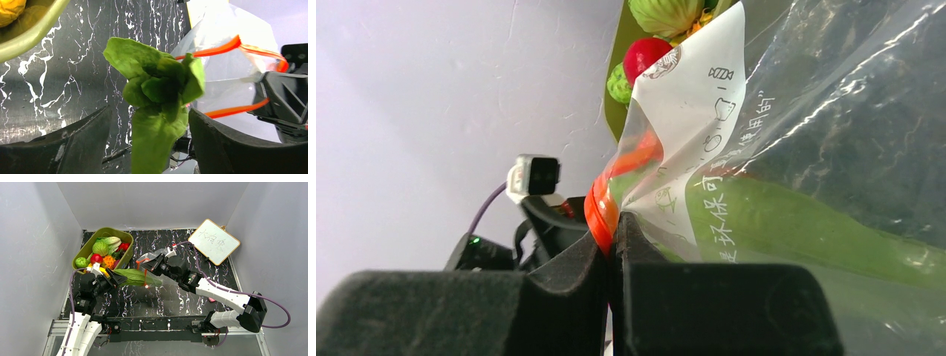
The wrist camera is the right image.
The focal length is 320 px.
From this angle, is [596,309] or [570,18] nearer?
[596,309]

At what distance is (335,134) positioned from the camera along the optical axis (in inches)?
20.64

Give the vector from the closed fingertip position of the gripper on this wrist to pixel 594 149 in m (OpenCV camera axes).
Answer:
(-0.071, -0.084, 0.539)

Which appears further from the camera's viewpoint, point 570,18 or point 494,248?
point 570,18

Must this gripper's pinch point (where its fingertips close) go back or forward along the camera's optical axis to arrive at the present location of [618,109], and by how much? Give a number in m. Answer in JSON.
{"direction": "forward", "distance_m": 0.394}

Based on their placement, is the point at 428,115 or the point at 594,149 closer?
the point at 428,115

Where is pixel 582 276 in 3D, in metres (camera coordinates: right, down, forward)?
(-0.012, 0.023, 0.077)

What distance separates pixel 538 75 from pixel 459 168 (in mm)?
233

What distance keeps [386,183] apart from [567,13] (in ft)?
1.489

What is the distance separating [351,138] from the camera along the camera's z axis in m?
0.533

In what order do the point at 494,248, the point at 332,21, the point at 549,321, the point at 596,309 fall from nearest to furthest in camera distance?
the point at 549,321 < the point at 596,309 < the point at 494,248 < the point at 332,21

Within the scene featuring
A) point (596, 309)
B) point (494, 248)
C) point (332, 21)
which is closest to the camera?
point (596, 309)

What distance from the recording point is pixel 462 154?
1.961ft

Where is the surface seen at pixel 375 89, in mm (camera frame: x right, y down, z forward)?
(-426, -154, 531)

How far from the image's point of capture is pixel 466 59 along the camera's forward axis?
569mm

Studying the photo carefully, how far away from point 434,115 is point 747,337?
2.173ft

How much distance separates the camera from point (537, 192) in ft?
1.104

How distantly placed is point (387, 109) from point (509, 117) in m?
0.197

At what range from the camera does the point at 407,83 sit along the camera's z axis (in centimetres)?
54.4

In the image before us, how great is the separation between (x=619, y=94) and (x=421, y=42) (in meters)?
0.353

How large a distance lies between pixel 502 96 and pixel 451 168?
0.540 ft

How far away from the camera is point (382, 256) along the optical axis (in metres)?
0.586

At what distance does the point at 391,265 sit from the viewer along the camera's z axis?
0.595 metres

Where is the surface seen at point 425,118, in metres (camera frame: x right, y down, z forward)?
(-0.364, -0.112, 0.565)

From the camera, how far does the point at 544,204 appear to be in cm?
29.7

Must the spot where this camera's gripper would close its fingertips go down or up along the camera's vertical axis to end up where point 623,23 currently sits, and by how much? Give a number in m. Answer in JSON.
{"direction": "up", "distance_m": 0.267}

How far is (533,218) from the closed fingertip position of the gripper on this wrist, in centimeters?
15.9
